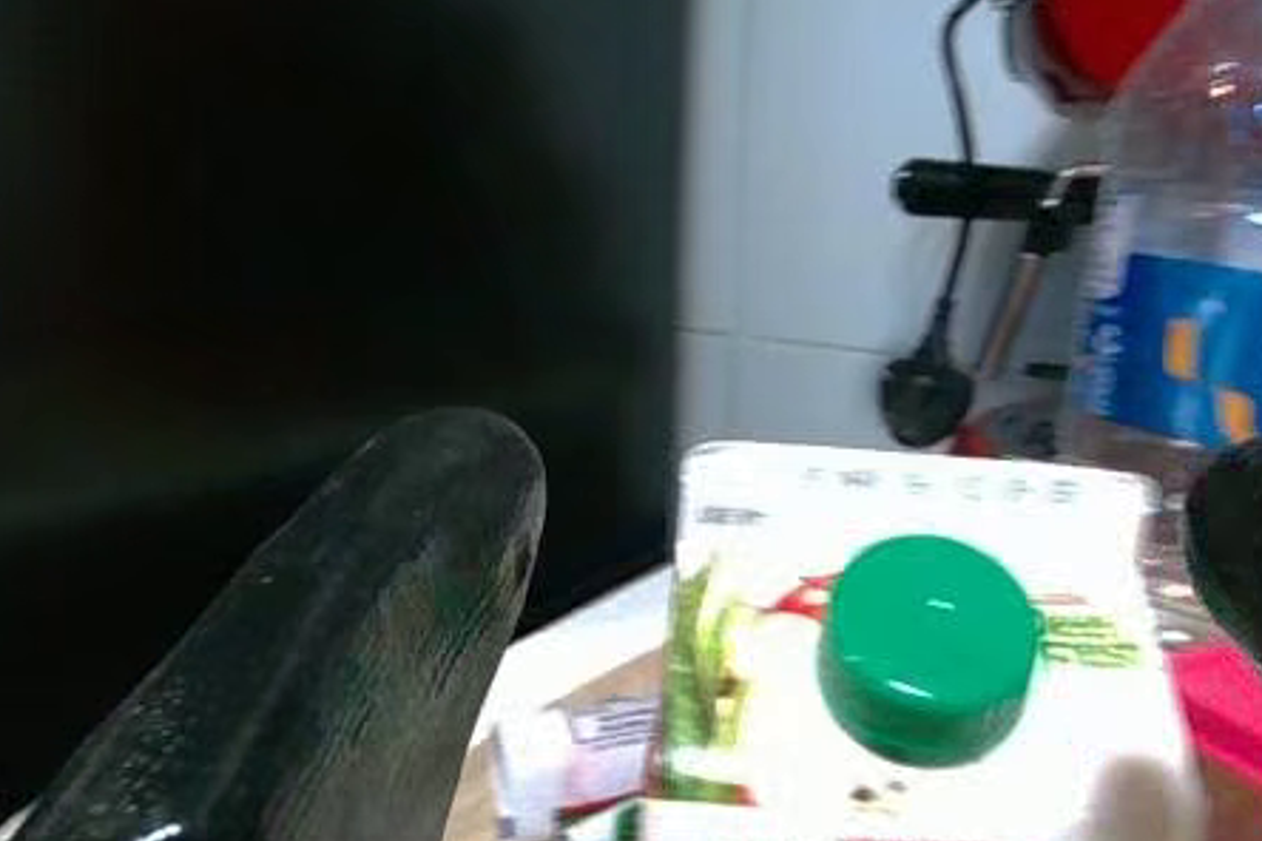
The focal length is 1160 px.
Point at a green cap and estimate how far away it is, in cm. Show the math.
Position in the image: (933, 646)
Edges: (888, 756), (964, 544)
Apparent size = √((964 - 888)² + (756 - 544)²) = 225 px
Physical size ≈ 2.8 cm
Depth = focal length · physical size / apparent size = 1160 · 2.8 / 225 = 14.4 cm
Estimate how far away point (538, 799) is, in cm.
23.4
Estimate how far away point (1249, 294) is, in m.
0.215
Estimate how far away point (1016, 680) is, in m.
0.137
